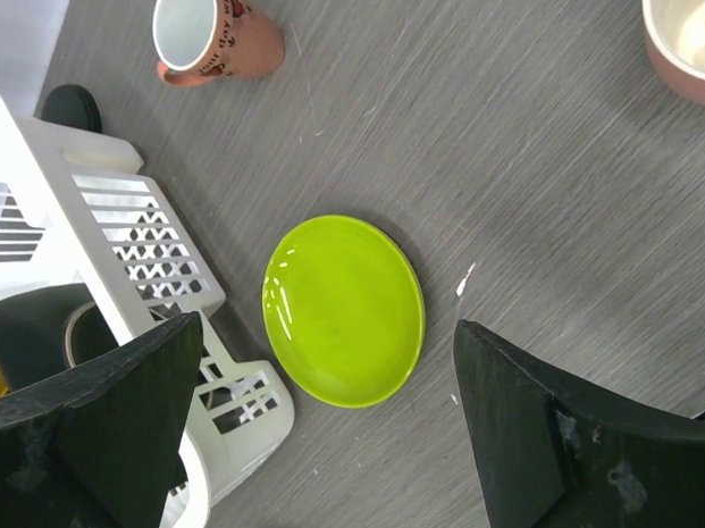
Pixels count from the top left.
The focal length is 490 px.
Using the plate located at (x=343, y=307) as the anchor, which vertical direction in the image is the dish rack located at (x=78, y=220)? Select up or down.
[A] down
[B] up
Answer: B
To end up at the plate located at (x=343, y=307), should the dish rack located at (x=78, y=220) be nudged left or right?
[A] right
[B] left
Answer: A
